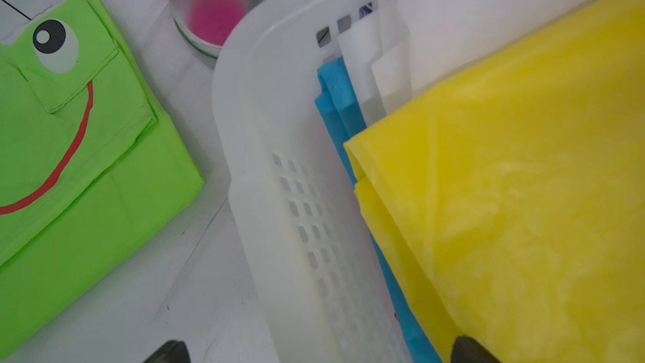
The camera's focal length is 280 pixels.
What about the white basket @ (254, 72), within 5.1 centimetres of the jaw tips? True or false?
False

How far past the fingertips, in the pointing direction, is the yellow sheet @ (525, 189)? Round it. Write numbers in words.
Three centimetres

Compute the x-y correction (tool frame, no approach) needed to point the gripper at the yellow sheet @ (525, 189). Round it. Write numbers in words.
Right by eight centimetres; up by four centimetres

